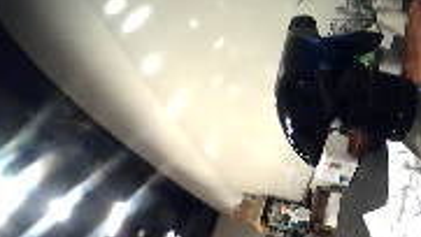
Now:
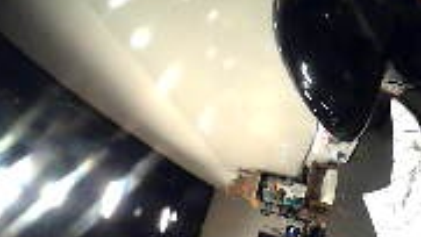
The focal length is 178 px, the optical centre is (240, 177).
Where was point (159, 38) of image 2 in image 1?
[168, 63]
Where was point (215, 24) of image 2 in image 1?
[221, 52]
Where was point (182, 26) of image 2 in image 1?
[193, 56]
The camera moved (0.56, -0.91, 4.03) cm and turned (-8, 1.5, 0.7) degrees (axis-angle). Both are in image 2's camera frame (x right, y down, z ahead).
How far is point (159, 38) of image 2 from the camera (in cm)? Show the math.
Match in image 1: (168, 63)
Lens distortion: too large to triangulate
Depth ≈ 90.0 cm
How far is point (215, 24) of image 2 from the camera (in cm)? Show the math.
Match in image 1: (221, 52)
Lens distortion: too large to triangulate
Depth ≈ 76.3 cm
